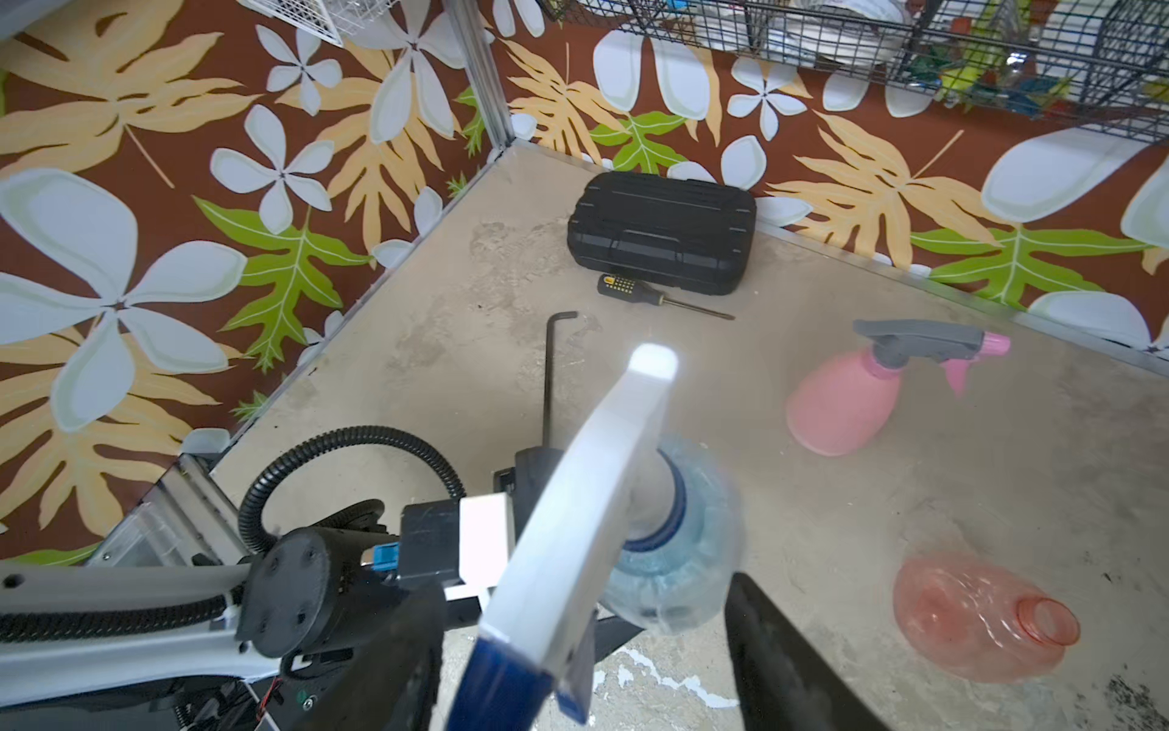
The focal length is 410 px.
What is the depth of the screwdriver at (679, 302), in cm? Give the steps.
True size: about 19.0 cm
Edges: (598, 282), (734, 316)
Apparent size = sqrt((734 - 598)^2 + (316 - 282)^2) = 140 px
Depth = focal length * true size / apparent size = 410 * 19.0 / 140 = 55.6 cm
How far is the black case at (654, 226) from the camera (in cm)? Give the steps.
True size: about 24.1 cm
Edges: (575, 209), (750, 247)
Apparent size = sqrt((750 - 575)^2 + (247 - 209)^2) = 179 px
Depth = focal length * true size / apparent size = 410 * 24.1 / 179 = 55.2 cm
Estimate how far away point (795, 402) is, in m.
0.459
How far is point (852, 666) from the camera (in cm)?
37.8
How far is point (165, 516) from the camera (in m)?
0.551
